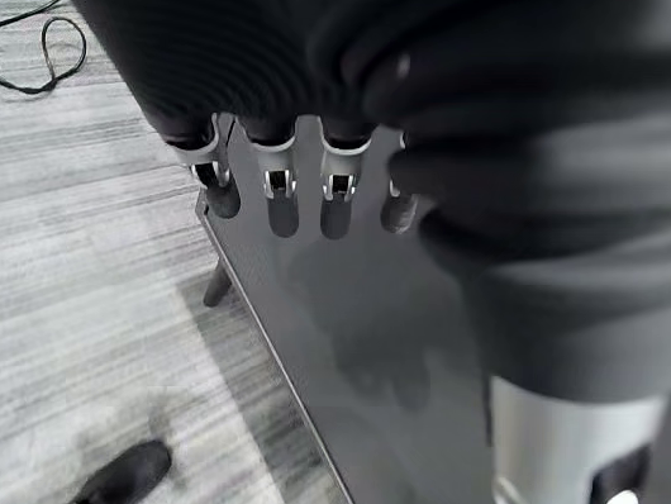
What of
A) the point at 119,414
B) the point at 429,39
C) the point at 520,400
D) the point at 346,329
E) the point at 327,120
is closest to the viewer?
the point at 429,39

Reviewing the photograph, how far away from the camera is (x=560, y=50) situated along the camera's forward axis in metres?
0.049

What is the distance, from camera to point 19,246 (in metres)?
0.555

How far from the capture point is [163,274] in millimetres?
616

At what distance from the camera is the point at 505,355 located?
0.239 feet

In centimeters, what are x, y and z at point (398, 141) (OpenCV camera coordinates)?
(3.4, -6.0, 22.8)

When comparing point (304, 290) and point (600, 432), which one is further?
point (304, 290)

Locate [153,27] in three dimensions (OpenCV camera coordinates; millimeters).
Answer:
(-31, -38, 70)

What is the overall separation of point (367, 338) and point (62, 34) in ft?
2.550

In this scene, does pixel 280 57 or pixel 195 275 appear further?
pixel 195 275

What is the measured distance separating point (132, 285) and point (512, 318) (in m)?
0.625

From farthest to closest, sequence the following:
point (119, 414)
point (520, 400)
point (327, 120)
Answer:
point (119, 414), point (327, 120), point (520, 400)

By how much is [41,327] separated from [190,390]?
0.220 m

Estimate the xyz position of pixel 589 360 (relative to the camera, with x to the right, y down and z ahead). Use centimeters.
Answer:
(4.1, 1.8, 6.4)

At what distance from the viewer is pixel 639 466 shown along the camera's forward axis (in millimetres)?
77

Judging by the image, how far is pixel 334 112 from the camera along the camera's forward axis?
3.33 inches

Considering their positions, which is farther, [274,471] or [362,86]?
[274,471]

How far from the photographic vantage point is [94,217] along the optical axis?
1.999 ft

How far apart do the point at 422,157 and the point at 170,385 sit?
0.592 m

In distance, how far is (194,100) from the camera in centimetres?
8.6

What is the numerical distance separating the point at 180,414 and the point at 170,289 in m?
0.191

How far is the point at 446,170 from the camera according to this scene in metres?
0.066

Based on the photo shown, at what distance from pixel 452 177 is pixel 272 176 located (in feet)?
0.320
